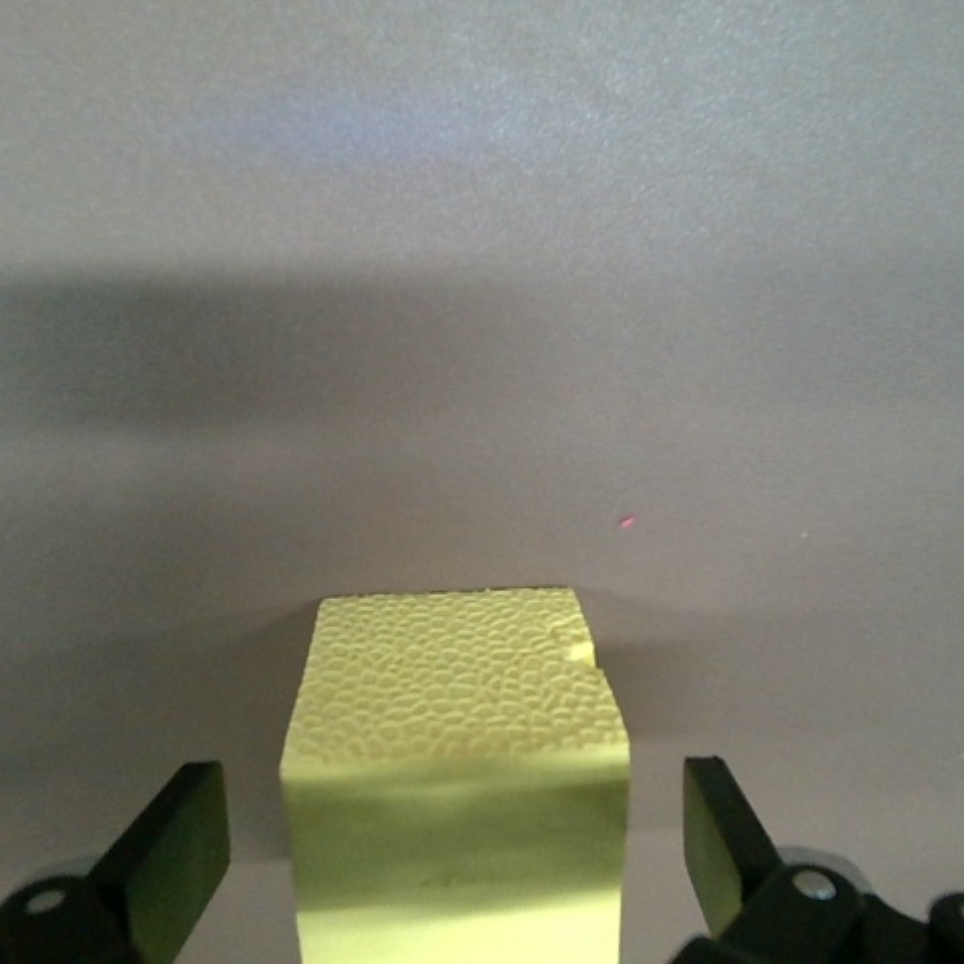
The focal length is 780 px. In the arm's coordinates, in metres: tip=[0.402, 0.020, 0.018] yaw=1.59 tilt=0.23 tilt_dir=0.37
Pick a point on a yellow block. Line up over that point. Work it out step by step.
Yellow block: at (454, 768)
Going straight down, the gripper lands at: (455, 768)
Gap right in the picture ≈ 0.000 m
Gap up in the picture ≈ 0.027 m
Picture right, in the arm's axes = (cos(yaw), sin(yaw)) = (cos(1.59), sin(1.59)) = (-0.019, 1.000)
Picture up, in the arm's axes = (-sin(yaw), cos(yaw)) = (-1.000, -0.019)
Move = gap right × picture right + gap up × picture up = 0.000 × (-0.019, 1.000) + 0.027 × (-1.000, -0.019) = (-0.027, -0.001) m
Target = tip + move = (0.402, 0.020) + (-0.027, -0.001) = (0.375, 0.019) m
Distance to move = √((-0.027)² + (-0.001)²) = 0.027 m
Lined up before the move (within 0.02 m)? 0.027 ≥ 0.02, so no
